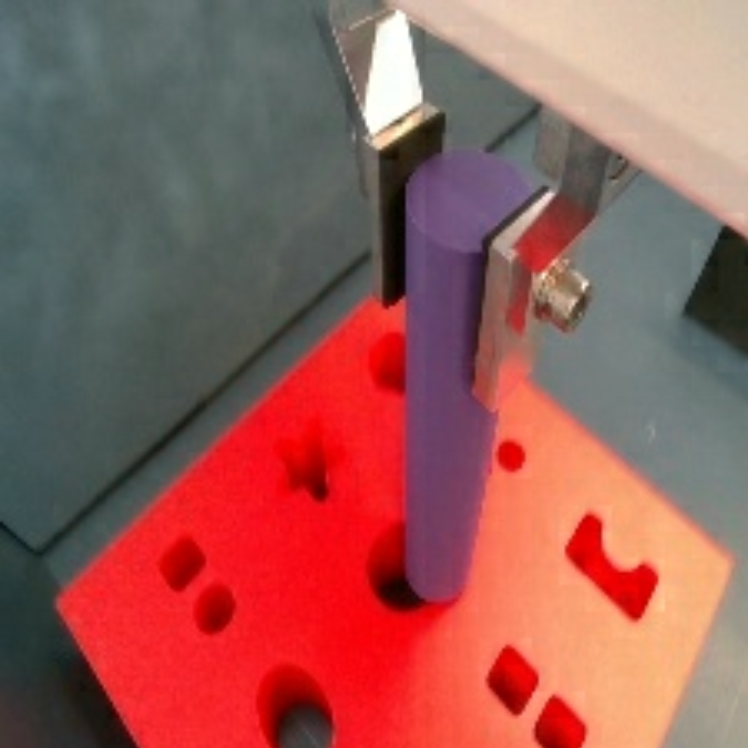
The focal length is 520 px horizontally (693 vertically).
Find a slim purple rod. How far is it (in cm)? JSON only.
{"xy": [457, 201], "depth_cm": 13.0}
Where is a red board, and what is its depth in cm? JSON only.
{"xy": [536, 706], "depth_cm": 22.4}
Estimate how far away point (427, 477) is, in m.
0.182
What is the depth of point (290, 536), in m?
0.254
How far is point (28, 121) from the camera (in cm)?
28.3
